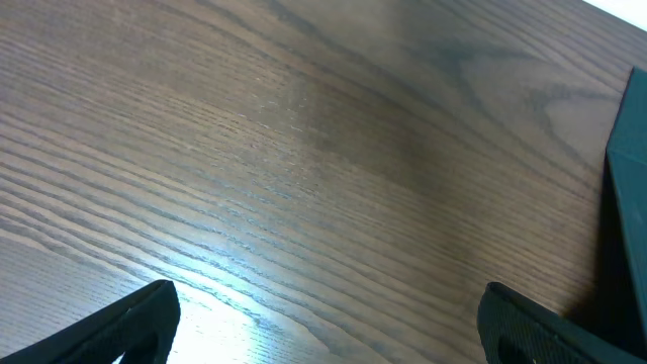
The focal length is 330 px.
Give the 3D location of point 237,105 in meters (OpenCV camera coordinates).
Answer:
(-0.068, -0.059, 0.251)

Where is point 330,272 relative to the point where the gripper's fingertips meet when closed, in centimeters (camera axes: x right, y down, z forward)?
(0.4, 3.6, 16.0)

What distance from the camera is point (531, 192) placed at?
0.901ft

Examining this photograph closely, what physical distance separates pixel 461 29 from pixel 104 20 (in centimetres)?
27.9

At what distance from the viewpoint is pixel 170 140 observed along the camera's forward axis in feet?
0.804

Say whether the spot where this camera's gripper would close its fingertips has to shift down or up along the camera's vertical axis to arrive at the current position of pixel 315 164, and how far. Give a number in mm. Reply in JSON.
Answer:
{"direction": "up", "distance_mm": 48}

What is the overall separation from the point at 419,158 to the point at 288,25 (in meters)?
0.147

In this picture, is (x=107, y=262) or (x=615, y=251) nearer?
(x=107, y=262)

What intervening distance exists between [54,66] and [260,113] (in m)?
0.153

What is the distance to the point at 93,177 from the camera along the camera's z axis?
239 mm

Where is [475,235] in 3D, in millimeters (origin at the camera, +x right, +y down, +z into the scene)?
(123, 43, 269)

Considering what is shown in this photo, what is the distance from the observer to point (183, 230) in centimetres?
24.4

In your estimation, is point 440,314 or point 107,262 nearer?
point 107,262

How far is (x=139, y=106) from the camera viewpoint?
0.243 m

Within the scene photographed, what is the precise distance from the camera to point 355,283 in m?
0.257

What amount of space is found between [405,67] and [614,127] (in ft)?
0.637

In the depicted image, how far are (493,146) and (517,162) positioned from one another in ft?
0.081

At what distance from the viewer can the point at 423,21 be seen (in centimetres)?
26.8

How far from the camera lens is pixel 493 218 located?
271 millimetres

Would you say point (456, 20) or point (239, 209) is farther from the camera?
point (456, 20)

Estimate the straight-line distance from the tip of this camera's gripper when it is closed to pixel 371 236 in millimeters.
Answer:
168

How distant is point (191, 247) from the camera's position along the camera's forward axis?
245 mm

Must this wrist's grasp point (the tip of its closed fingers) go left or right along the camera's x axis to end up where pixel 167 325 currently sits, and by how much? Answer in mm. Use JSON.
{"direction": "left", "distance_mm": 43}

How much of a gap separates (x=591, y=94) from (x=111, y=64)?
394 millimetres

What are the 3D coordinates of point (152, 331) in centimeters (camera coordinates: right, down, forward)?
(-4.4, 3.8, 8.3)
